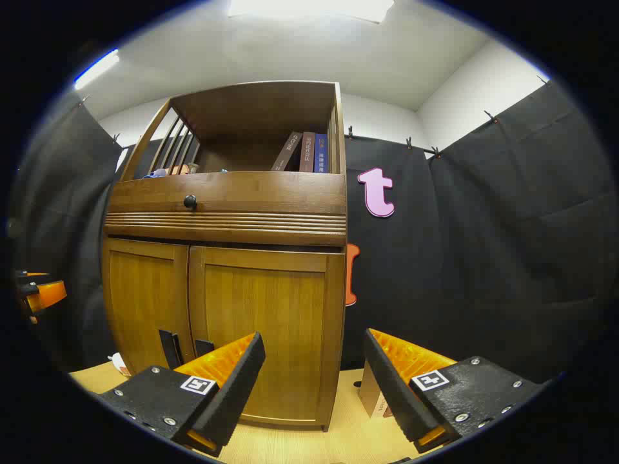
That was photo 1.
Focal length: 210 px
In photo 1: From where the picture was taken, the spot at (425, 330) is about 0.759 metres away.
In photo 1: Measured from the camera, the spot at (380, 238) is 0.904 metres away.
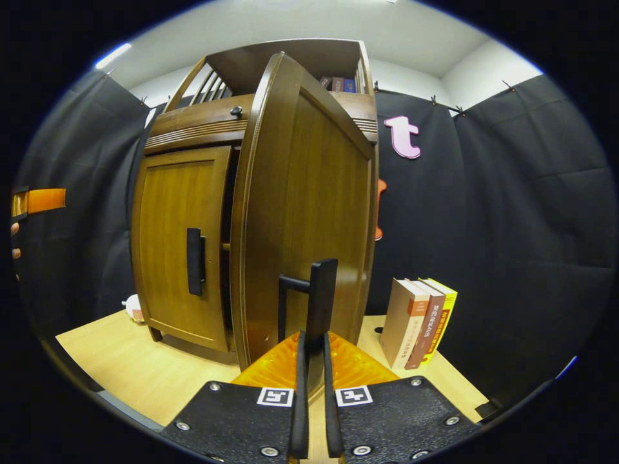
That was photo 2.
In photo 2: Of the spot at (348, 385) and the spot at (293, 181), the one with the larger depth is the spot at (293, 181).
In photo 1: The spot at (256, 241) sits 0.336 metres from the camera.
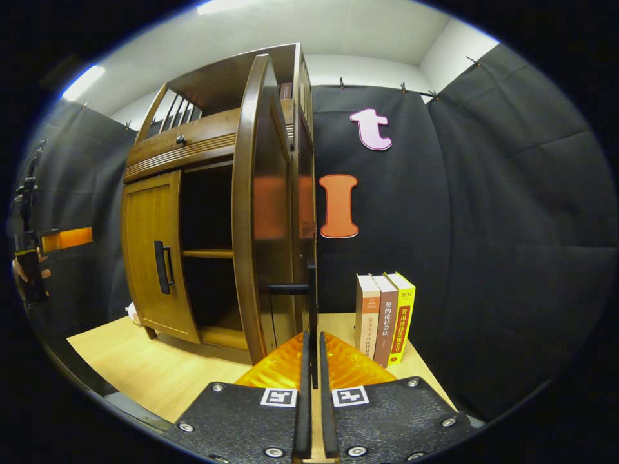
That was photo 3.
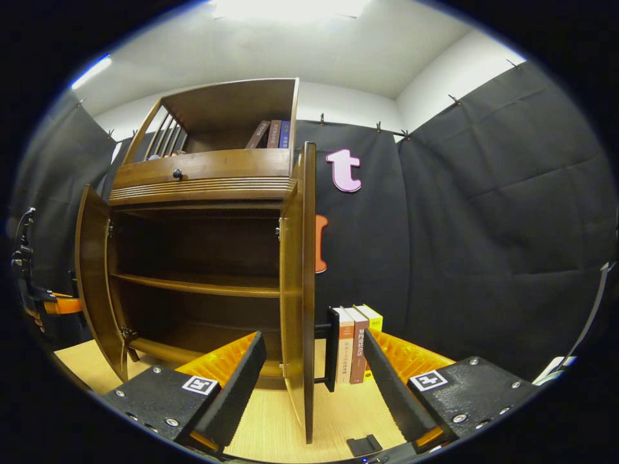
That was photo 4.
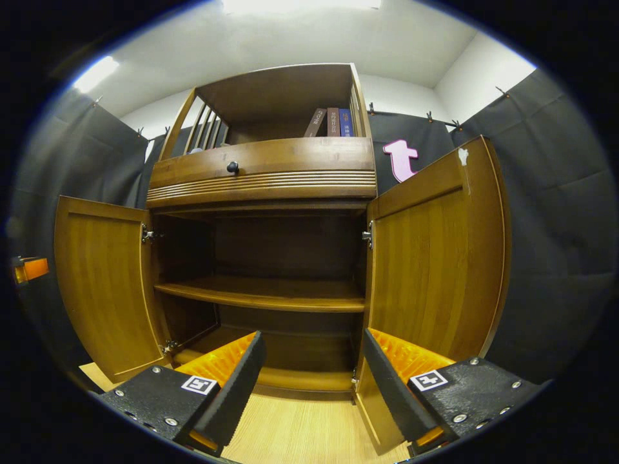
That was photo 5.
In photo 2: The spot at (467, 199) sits 0.736 metres from the camera.
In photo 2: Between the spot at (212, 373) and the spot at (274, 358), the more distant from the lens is the spot at (212, 373).
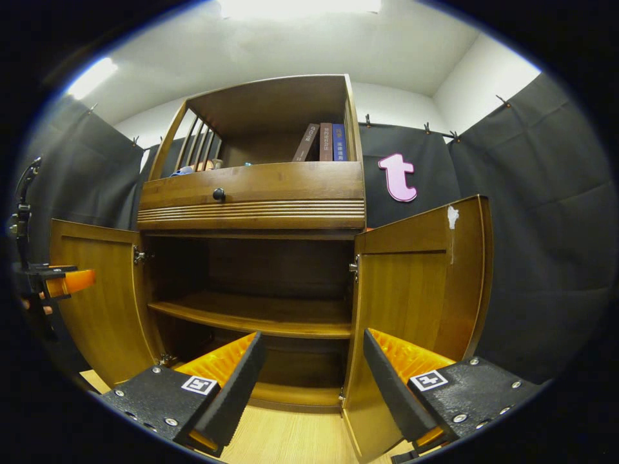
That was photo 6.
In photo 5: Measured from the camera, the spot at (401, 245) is 0.220 metres away.
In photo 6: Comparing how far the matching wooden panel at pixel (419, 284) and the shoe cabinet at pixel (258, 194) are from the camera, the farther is the shoe cabinet.
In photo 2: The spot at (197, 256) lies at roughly 0.280 metres from the camera.
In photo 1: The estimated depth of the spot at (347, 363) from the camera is 0.736 metres.
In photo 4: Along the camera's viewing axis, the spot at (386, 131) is 1.072 metres out.
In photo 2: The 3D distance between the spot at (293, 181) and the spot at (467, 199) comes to 0.950 metres.
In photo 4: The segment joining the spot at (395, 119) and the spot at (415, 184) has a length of 1.132 metres.
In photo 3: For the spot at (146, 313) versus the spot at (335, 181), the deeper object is the spot at (335, 181).
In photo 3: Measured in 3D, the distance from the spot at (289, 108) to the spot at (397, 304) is 0.435 metres.
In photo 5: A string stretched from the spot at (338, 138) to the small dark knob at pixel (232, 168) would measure 0.192 metres.
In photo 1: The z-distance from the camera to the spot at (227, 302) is 0.312 metres.
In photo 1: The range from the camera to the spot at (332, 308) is 0.322 metres.
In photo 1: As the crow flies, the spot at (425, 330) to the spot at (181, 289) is 0.990 metres.
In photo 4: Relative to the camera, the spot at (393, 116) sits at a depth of 1.591 metres.
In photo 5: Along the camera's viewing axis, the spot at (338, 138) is 0.320 metres out.
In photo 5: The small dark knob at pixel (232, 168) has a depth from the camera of 0.325 metres.
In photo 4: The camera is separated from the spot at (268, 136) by 0.606 metres.
